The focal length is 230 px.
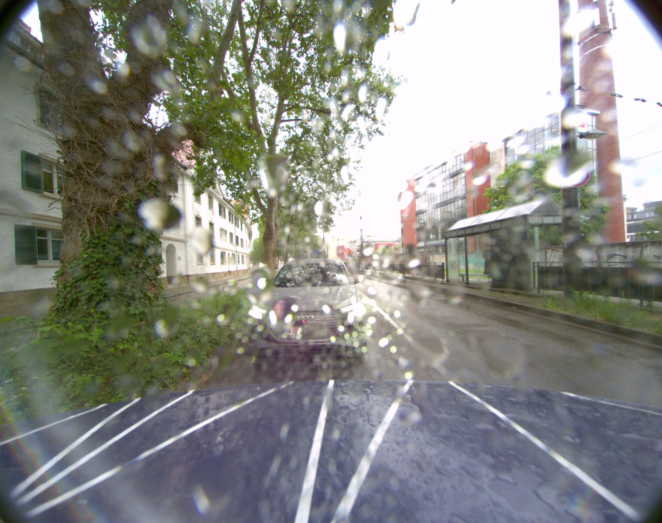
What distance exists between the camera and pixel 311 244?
7902cm

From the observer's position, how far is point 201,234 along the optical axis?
74.5 ft

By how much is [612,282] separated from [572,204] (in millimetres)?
22572

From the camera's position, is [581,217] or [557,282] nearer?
[557,282]

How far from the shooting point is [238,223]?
126 feet

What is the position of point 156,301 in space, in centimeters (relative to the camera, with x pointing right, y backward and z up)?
(-255, -337, -55)

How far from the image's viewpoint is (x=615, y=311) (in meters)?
4.59

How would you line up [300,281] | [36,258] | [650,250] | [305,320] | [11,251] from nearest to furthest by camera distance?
[305,320] < [300,281] < [11,251] < [36,258] < [650,250]

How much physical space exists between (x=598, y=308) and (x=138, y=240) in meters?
8.62

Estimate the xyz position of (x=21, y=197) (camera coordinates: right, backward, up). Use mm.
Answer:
(-12064, -9036, 2587)

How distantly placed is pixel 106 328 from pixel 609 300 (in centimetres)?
990

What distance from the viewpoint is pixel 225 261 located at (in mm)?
30237

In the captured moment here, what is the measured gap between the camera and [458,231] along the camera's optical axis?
423 inches

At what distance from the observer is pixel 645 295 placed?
5.14 meters

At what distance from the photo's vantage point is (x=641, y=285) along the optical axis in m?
5.19

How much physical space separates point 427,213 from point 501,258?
37474 mm

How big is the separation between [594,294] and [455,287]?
16.4 ft

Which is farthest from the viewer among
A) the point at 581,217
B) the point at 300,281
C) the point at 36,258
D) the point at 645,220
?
the point at 645,220

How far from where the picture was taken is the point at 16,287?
879 cm

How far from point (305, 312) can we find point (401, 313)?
4.65 m

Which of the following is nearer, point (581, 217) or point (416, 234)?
point (581, 217)

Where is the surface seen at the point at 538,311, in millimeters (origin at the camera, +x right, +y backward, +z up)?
(5502, -6210, -1273)

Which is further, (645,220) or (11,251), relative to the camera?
(645,220)
